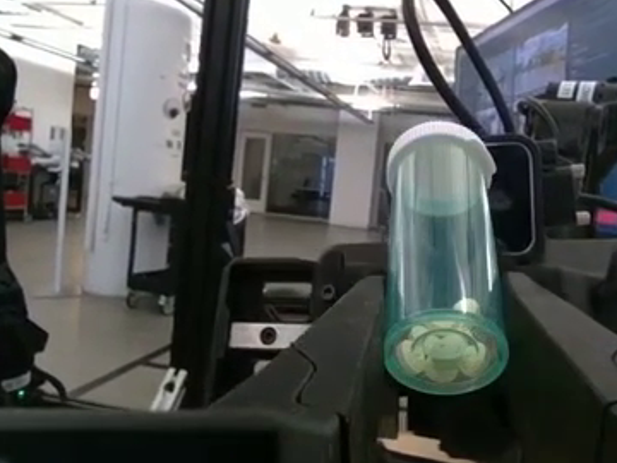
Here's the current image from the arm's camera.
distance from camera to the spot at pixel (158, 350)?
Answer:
333.5cm.
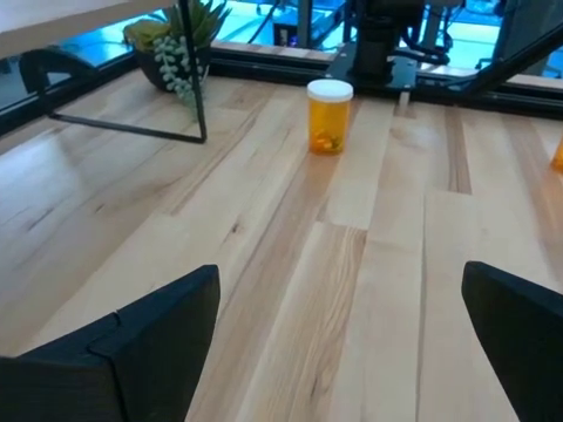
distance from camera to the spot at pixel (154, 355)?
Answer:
7.2cm.
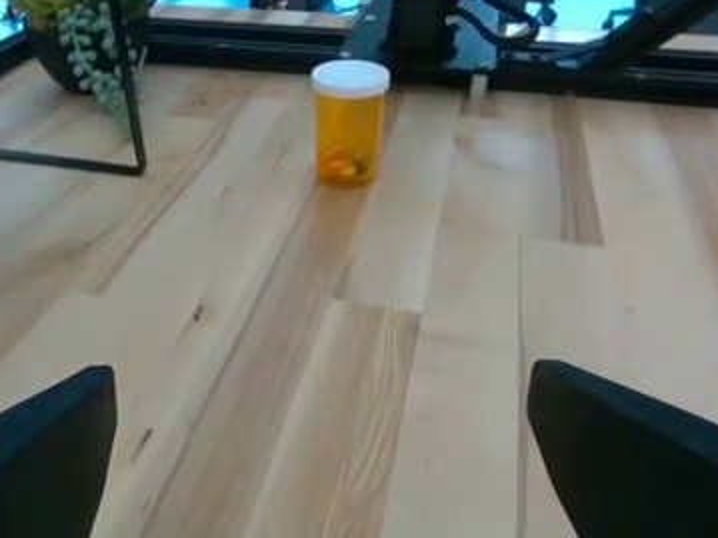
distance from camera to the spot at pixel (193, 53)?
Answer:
57.2cm.
